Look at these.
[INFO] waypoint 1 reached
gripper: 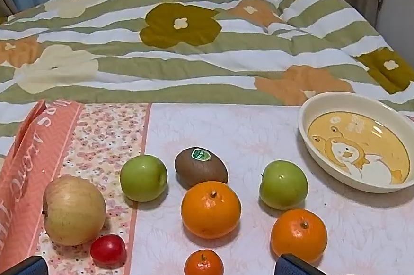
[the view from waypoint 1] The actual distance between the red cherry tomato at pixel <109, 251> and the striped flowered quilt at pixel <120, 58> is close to 731 millimeters.
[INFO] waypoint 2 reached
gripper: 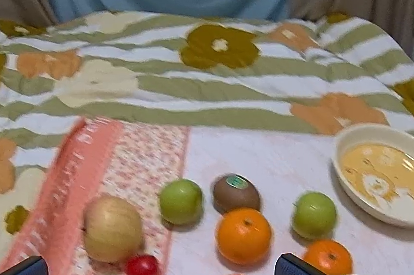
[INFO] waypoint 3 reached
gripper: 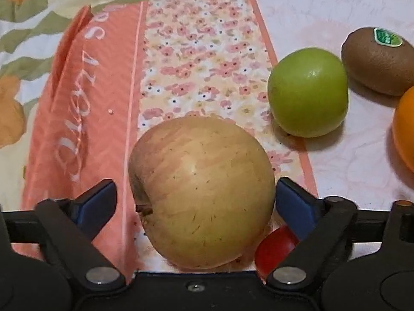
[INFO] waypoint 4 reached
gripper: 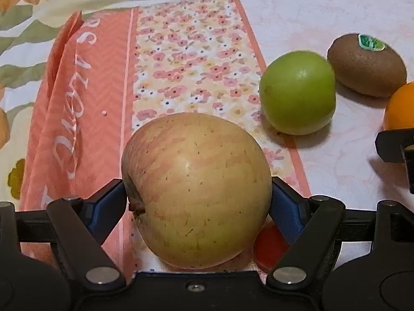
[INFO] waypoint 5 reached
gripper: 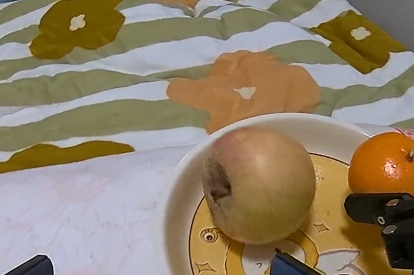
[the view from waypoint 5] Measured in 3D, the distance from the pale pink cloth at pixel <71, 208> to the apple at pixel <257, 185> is 150 millimeters.
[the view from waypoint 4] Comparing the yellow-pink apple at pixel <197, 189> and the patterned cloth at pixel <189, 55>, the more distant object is the patterned cloth.
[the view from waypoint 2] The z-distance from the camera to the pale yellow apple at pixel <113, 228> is 352 millimeters.
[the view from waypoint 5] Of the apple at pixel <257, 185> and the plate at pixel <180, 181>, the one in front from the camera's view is the apple.
